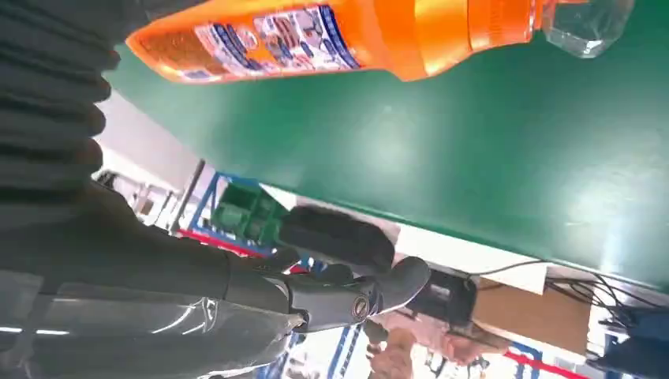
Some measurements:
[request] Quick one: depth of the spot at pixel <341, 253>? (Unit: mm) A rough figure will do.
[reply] About 866 mm.
